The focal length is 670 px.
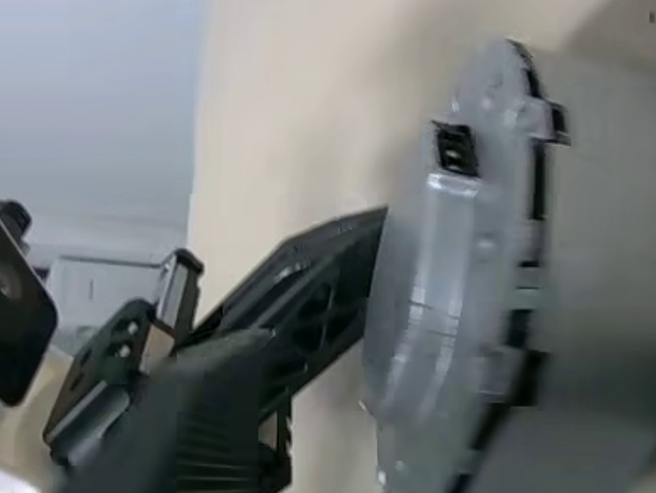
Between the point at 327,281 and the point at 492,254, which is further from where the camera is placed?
the point at 327,281

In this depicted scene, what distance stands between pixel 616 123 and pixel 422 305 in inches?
1.39

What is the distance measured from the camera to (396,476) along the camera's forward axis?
0.329ft

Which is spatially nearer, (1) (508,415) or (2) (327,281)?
(1) (508,415)

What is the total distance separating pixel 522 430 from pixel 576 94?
0.045 m

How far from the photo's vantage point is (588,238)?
80mm

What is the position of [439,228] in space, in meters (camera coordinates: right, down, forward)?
(0.015, -0.002, 0.089)

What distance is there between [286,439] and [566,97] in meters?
0.123

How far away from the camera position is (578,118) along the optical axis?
0.086 metres

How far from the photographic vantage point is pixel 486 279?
0.266 ft

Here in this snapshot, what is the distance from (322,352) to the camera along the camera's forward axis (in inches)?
5.94

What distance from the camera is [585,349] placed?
8.0 cm

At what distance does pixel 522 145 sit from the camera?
8.3 cm

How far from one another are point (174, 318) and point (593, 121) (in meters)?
0.119

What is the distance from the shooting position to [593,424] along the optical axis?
3.24 inches

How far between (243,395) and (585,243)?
1.82 inches

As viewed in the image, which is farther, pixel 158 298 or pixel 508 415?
pixel 158 298

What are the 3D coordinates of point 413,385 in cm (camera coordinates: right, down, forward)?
(1.2, 1.9, 9.1)

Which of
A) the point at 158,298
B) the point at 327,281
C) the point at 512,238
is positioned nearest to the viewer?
the point at 512,238

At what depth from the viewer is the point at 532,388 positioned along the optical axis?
0.080 meters

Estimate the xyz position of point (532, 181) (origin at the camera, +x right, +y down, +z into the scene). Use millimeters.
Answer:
(25, -8, 81)

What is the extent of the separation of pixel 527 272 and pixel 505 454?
0.024 metres

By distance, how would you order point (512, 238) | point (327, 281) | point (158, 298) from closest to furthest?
1. point (512, 238)
2. point (327, 281)
3. point (158, 298)
